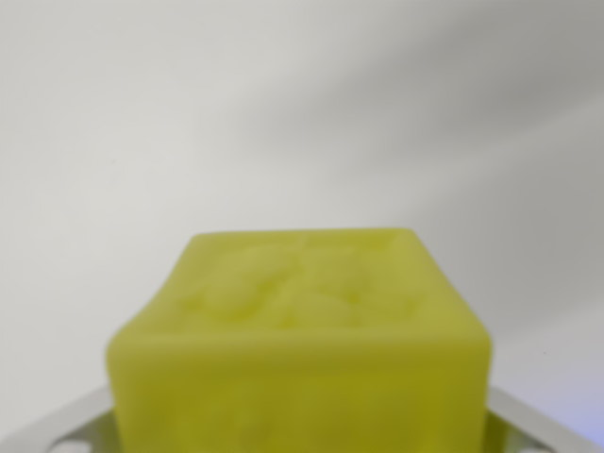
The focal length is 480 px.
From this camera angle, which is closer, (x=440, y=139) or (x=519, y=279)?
(x=440, y=139)

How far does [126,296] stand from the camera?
0.385 metres

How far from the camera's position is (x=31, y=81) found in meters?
0.336

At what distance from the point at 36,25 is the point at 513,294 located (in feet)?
1.313

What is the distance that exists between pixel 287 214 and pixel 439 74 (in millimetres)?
147

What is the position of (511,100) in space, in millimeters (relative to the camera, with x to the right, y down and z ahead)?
(142, -90, 338)

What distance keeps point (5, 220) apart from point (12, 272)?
0.139 feet

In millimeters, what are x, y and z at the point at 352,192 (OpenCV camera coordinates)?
(32, -26, 358)

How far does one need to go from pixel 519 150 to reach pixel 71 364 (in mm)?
394

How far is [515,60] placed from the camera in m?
0.330

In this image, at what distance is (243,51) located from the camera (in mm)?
329

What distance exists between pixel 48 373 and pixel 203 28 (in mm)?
307

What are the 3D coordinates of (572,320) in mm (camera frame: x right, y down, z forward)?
(213, 75, 390)

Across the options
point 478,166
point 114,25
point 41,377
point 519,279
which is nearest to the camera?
point 114,25

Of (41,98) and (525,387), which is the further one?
(525,387)

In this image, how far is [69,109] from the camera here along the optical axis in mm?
342

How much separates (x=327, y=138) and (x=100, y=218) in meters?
0.182

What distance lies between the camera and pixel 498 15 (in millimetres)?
322

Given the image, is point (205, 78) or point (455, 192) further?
point (455, 192)

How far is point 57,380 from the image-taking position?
0.407 m

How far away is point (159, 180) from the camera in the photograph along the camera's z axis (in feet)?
1.170

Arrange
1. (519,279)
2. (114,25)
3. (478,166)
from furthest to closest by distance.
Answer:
(519,279), (478,166), (114,25)

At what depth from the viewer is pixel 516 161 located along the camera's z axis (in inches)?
13.82
